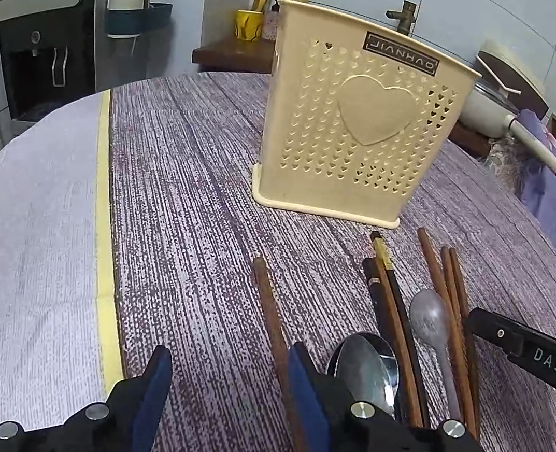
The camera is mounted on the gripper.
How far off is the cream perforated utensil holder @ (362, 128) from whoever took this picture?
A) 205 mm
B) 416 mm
A
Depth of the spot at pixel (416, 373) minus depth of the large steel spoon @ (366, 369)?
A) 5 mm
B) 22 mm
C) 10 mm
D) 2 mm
B
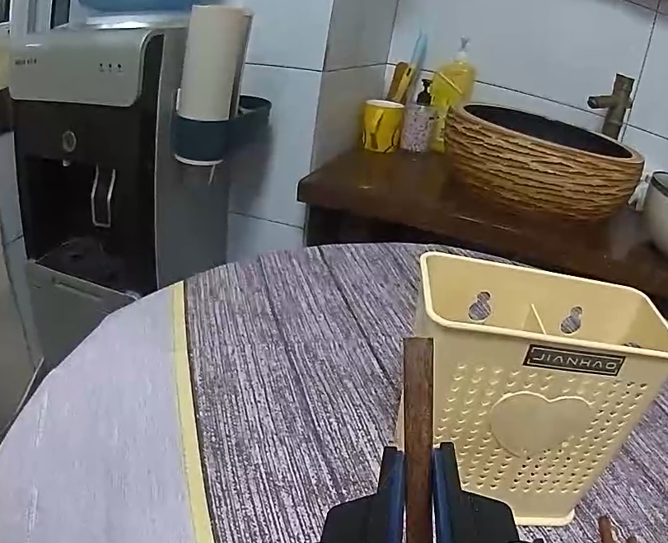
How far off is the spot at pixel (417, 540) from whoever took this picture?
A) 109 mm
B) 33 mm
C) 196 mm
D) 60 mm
A
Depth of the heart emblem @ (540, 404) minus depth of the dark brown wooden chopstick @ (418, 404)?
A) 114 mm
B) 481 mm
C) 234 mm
A
